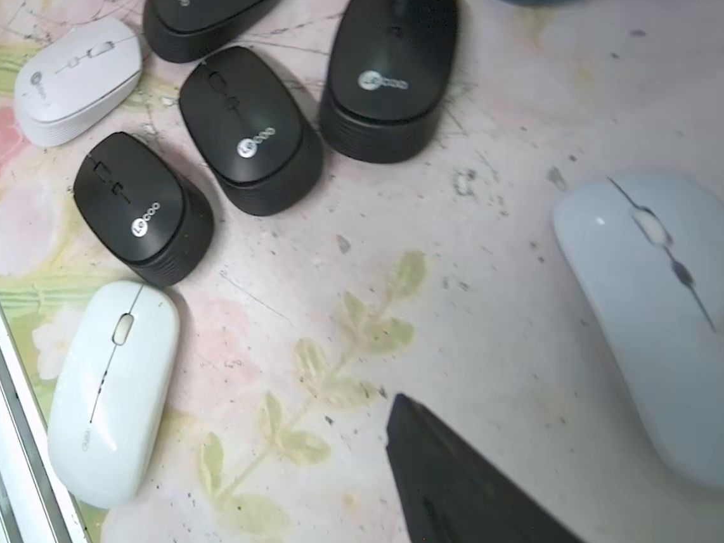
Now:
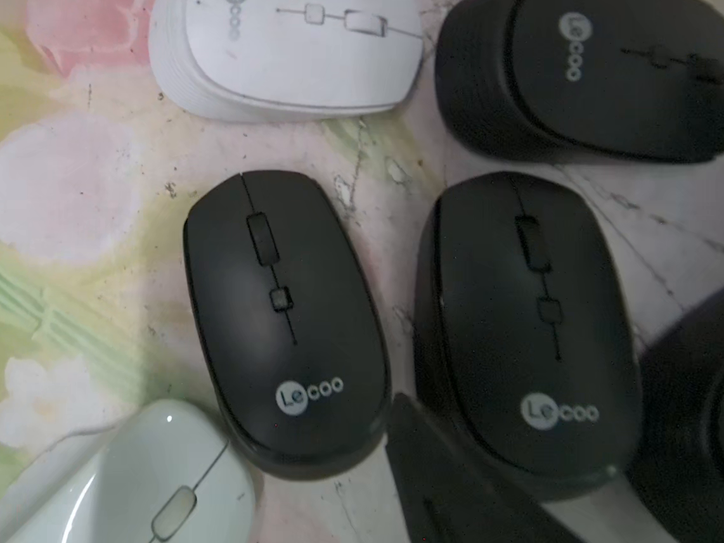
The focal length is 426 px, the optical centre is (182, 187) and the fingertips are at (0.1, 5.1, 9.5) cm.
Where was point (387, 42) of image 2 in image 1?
[117, 49]
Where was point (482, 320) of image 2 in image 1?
[207, 130]
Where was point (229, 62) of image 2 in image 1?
[48, 108]
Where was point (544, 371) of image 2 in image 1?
[239, 129]
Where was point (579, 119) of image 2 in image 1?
[210, 13]
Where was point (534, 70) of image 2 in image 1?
[171, 13]
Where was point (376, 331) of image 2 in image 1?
[169, 172]
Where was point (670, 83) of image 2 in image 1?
out of view
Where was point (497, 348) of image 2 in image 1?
[217, 136]
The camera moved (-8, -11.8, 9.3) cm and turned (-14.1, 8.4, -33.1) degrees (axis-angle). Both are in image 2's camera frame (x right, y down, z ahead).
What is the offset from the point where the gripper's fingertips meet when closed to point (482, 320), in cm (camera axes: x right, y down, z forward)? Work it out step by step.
In image 1: (207, 130)
Lens distortion: small
Without the rotation = (207, 130) rotated by (14.1, -8.4, 33.1) degrees = (207, 30)
Disparity in y = 30 - 320 = -290 px
Pixels from centre = 30 - 187 = -157 px
Depth = (focal length * move down - pixels from centre * move ahead) / disparity = (426 * (-11.8) - (-157) * 9.3) / (-290) = (-5026.8 - (-1460.1)) / (-290) = -3566.7 / (-290) = 12.3 cm
Right of the camera ≈ 8.7 cm
Down from the camera ≈ 3.6 cm
From the fingertips = (right, down, depth) - fingertips = (8.7, 3.6, 12.3) - (0.1, 5.1, 9.5) = (8.6, -1.5, 2.8) cm
Between the fingers? no
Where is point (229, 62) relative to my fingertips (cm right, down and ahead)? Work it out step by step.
In image 1: (48, 108)
Lens distortion: small
Without the rotation = (48, 108) rotated by (14.1, -8.4, 33.1) degrees = (70, -102)
Disparity in y = -102 - 62 = -164 px
Pixels from centre = -102 - 187 = -289 px
Depth = (focal length * move down - pixels from centre * move ahead) / disparity = (426 * (-11.8) - (-289) * 9.3) / (-164) = (-5026.8 - (-2687.7)) / (-164) = -2339.1 / (-164) = 14.3 cm
Right of the camera ≈ 1.6 cm
Down from the camera ≈ -3.9 cm
From the fingertips = (right, down, depth) - fingertips = (1.6, -3.9, 14.3) - (0.1, 5.1, 9.5) = (1.5, -9.0, 4.8) cm
Between the fingers? no
